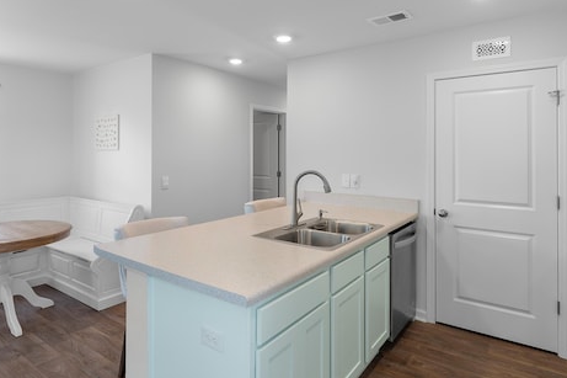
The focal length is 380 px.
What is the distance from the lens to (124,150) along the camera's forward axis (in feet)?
13.1

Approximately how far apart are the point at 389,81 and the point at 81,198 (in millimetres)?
3587

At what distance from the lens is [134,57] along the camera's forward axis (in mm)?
3795

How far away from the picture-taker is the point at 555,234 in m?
2.64

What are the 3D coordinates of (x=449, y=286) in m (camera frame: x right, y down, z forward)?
(1.31, 0.76, 3.07)

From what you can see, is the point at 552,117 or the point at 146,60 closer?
the point at 552,117

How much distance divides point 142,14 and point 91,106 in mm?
2154

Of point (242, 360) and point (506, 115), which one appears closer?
point (242, 360)

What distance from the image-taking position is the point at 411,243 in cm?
296

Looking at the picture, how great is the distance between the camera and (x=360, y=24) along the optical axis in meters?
2.80

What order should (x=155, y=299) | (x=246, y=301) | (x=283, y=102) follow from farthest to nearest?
(x=283, y=102)
(x=155, y=299)
(x=246, y=301)

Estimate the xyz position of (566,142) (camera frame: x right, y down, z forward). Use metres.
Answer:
(1.88, -0.32, 2.52)

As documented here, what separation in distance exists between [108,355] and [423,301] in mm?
2431

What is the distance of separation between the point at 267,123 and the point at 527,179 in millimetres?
3726

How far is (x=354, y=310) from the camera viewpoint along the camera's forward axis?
2.11 metres

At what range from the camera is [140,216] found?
3667 mm

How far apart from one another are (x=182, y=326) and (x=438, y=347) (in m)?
2.00

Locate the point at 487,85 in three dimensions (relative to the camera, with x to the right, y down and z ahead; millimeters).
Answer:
(1515, -773, 2777)

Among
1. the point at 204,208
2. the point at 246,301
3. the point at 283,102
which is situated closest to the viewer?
the point at 246,301

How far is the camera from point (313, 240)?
2522 mm

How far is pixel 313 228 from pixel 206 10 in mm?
1698

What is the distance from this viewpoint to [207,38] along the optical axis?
3.19 m

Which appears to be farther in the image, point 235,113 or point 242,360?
point 235,113
